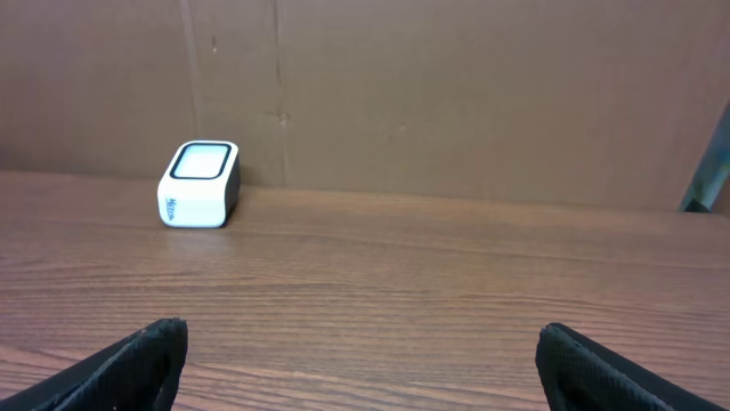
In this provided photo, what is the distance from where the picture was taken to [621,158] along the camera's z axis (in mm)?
577

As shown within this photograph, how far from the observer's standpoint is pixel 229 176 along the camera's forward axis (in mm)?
517

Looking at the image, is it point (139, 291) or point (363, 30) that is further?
point (363, 30)

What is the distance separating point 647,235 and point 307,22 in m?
0.582

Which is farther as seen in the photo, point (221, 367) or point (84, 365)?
point (221, 367)

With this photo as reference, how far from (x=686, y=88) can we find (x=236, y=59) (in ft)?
2.165

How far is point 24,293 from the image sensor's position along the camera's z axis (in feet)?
1.235

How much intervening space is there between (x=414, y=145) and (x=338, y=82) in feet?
0.508

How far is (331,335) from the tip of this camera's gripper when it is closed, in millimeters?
261

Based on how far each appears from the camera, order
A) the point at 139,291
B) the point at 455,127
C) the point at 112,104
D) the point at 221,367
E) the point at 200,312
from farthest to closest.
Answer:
the point at 112,104 > the point at 455,127 > the point at 139,291 > the point at 200,312 > the point at 221,367

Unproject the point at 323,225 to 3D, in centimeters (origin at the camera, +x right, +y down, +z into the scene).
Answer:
(-5.4, 3.0, 52.6)

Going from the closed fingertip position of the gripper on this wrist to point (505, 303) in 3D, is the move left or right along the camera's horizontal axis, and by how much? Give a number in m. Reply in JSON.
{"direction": "right", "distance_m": 0.152}

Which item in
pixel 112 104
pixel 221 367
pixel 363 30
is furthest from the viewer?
pixel 112 104

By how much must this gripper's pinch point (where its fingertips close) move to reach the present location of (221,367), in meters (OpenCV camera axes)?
(-0.116, 0.100, 0.210)

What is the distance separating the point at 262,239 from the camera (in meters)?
0.489

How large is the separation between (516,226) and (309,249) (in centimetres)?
30.3

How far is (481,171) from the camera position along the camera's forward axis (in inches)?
23.89

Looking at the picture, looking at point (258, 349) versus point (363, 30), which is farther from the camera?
point (363, 30)

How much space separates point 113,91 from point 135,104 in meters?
0.039

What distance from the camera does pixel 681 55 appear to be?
0.507 metres

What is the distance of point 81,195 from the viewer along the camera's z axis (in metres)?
0.590

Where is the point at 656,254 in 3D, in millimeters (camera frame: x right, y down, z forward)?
(392, 66, 487)

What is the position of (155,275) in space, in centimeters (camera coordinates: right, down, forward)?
(-23.0, 8.0, 41.1)

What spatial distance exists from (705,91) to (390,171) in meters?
0.466

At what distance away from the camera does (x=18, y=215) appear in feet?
1.720

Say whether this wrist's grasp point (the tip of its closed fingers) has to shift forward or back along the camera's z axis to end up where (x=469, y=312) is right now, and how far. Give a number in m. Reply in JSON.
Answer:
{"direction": "forward", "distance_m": 0.281}

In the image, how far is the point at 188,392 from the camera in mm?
283
